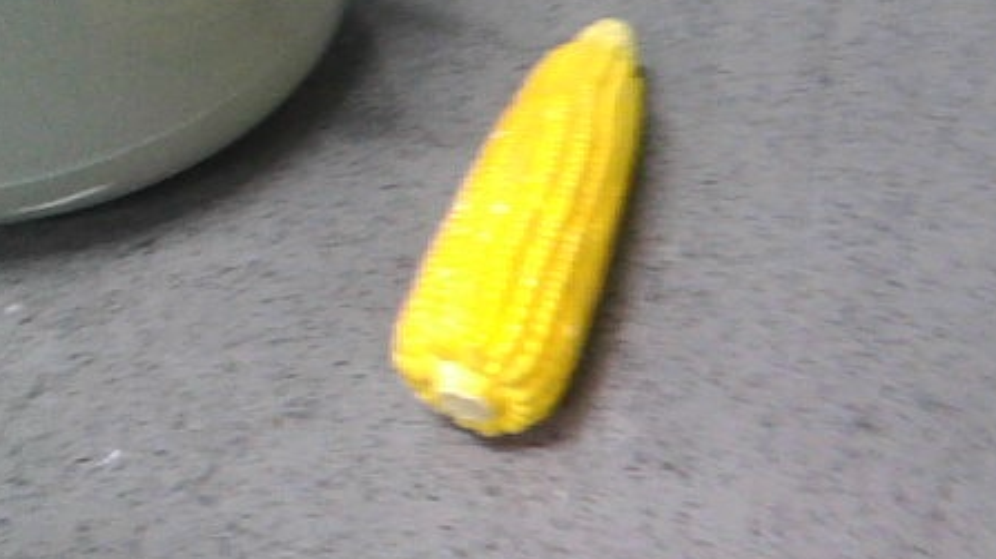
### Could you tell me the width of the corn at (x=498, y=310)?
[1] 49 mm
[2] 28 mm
[1] 49 mm

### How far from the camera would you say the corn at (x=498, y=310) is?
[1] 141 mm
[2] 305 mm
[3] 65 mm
[2] 305 mm

